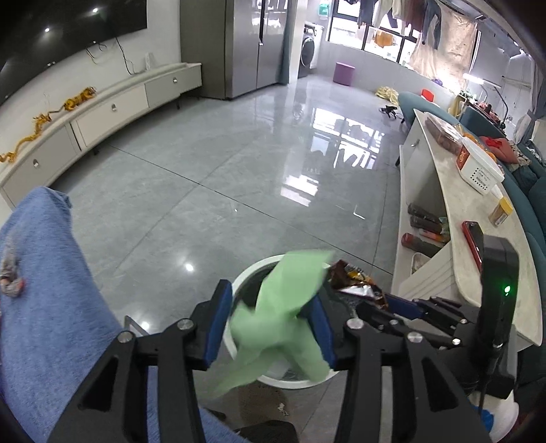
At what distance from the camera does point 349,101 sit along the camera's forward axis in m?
2.020

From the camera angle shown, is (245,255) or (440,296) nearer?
(440,296)

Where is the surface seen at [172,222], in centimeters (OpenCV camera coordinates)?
(-38.0, -2.8, 75.2)

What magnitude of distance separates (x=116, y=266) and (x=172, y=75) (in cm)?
147.4

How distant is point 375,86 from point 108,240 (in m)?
3.889

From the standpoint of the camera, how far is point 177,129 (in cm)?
122.2

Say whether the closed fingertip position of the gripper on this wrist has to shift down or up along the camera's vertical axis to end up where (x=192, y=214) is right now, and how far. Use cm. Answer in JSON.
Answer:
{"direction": "up", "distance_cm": 9.6}

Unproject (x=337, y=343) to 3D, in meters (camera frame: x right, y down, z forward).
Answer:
(0.026, 0.044, 0.069)

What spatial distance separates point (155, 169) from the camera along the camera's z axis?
946mm

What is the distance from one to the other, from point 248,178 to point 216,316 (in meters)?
0.893

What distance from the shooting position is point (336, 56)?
8.088ft

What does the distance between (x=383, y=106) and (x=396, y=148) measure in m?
1.431

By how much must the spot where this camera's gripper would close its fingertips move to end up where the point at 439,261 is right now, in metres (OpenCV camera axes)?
(0.379, 0.036, 0.220)

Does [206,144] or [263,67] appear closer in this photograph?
[206,144]

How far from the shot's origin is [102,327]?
123 mm

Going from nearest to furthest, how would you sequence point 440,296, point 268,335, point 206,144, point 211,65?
point 268,335, point 440,296, point 206,144, point 211,65

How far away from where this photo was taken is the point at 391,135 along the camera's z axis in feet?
5.020

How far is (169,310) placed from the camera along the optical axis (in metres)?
0.551

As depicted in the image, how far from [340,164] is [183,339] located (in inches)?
46.34

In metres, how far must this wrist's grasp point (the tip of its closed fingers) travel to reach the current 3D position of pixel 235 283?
0.244

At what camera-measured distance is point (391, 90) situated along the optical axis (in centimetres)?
237.8

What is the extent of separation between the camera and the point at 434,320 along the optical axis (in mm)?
144

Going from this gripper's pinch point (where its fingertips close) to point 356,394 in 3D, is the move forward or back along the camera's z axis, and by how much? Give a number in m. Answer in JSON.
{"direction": "back", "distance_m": 0.087}

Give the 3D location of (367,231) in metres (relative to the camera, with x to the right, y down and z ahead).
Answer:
(0.405, 0.008, 0.805)

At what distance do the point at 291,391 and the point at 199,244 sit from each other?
0.558 metres

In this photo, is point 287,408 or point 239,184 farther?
point 239,184

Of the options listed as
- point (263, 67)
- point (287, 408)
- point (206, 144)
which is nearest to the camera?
point (287, 408)
